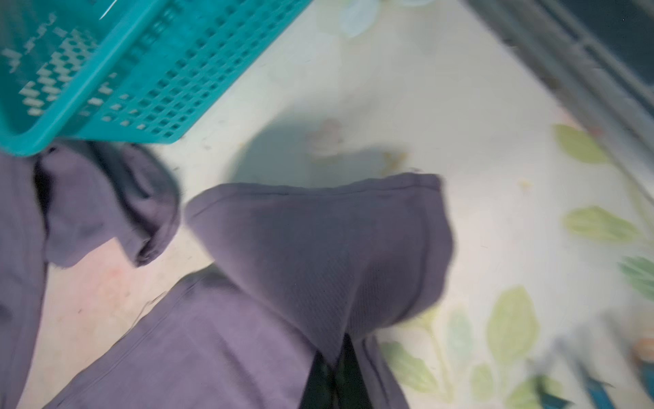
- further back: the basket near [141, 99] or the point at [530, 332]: The basket near [141, 99].
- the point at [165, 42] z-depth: 17.6 centimetres.
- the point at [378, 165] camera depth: 19.8 centimetres.
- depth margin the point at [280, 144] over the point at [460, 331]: 4.7 centimetres.
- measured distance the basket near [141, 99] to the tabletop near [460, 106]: 26.6 centimetres.
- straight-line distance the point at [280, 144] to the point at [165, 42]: 10.9 centimetres.
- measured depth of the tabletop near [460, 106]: 18.6 centimetres.
